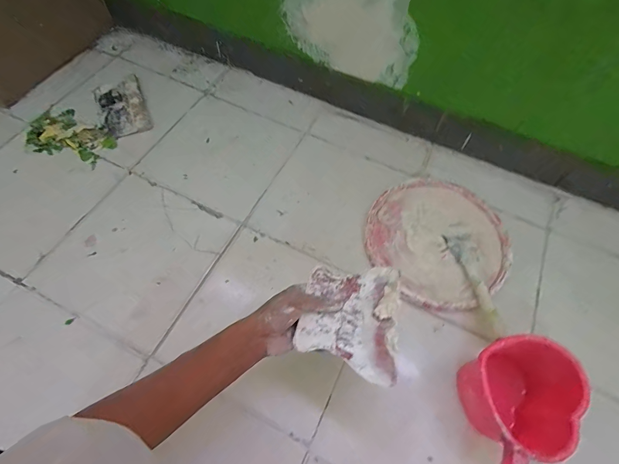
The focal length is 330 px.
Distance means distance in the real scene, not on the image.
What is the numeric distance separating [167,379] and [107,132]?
25.86 inches

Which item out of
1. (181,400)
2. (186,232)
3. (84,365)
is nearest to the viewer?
(181,400)

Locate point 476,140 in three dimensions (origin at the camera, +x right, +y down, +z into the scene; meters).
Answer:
(0.392, -0.214, 0.782)

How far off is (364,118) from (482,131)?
284 mm

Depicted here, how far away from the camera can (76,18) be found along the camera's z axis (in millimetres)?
785

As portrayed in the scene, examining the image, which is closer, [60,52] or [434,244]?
[434,244]

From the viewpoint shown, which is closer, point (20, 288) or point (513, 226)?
point (20, 288)

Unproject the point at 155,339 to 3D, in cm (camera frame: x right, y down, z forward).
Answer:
(-27.1, 19.0, 58.8)

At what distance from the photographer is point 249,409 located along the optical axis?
1.749 ft

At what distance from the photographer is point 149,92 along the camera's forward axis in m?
0.860

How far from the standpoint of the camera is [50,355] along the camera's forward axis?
1.884 ft

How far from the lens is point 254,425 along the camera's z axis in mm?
526

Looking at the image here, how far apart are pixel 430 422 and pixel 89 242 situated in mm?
700

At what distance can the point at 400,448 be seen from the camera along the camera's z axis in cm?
51.6

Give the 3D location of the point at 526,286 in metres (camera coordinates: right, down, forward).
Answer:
(0.433, 0.109, 0.665)

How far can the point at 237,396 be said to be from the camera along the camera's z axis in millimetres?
536

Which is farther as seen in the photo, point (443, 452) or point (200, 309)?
point (200, 309)

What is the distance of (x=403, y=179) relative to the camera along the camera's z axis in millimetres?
757

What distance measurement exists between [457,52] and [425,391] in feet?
2.082

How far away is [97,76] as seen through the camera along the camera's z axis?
2.968ft

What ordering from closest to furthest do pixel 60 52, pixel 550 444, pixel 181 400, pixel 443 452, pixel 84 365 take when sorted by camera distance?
pixel 181 400
pixel 550 444
pixel 443 452
pixel 84 365
pixel 60 52

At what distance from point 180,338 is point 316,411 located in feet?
0.870

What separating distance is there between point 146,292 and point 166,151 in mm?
345
